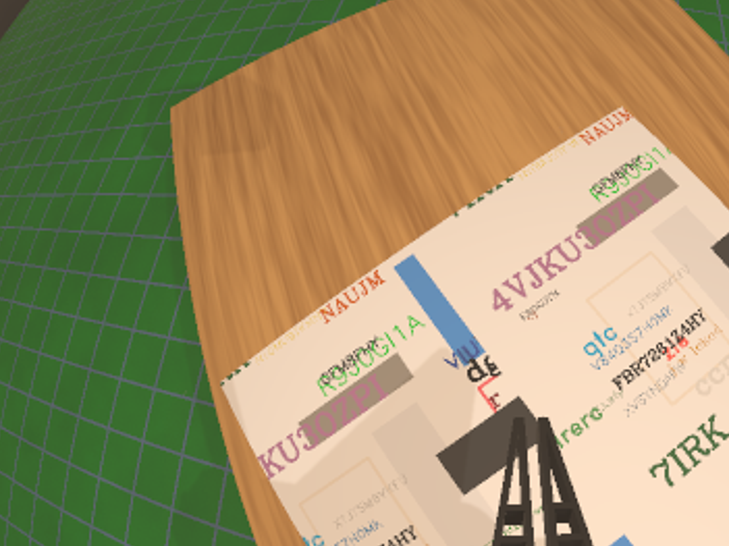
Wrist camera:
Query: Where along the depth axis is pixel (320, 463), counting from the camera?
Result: 18.7 centimetres
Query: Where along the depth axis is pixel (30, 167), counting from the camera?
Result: 33.5 centimetres
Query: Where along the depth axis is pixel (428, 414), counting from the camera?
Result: 18.2 centimetres
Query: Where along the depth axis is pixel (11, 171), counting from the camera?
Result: 34.4 centimetres
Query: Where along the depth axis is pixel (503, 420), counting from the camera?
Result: 17.3 centimetres
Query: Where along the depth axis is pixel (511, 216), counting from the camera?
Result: 20.2 centimetres
